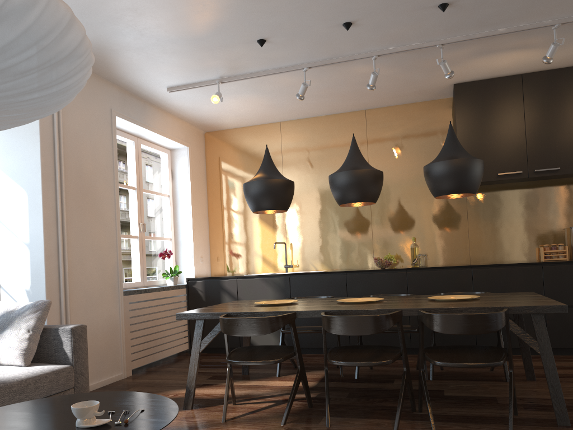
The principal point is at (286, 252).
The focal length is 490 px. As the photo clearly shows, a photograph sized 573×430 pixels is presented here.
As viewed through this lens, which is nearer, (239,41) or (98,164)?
(239,41)

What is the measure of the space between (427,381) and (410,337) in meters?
1.16

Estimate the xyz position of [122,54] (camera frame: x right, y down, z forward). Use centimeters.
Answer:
(-135, -163, 408)

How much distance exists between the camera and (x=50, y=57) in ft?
4.09

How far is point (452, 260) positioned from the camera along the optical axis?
5.61 metres

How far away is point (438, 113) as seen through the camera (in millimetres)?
5663

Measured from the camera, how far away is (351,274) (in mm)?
5261

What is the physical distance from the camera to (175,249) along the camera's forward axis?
6.13m

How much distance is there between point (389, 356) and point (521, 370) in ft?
5.92

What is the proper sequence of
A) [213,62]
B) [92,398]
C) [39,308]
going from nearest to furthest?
[92,398]
[39,308]
[213,62]

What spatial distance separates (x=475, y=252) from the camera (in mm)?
5531

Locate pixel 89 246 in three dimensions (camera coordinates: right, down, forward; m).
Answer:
(-1.71, -0.05, 4.29)

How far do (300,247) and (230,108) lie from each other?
1843 millimetres

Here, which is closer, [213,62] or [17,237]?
[17,237]

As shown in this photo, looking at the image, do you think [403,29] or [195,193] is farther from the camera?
[195,193]

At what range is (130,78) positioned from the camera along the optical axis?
181 inches

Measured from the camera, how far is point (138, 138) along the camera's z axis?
5497 millimetres

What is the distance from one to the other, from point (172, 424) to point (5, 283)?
187 cm

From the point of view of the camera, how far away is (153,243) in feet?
169

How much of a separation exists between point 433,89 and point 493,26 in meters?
1.41

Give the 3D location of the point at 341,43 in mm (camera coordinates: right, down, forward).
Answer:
(452, -1726, 4102)

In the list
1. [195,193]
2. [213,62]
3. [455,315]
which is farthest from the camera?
[195,193]

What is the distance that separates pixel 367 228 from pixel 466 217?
1.12 meters
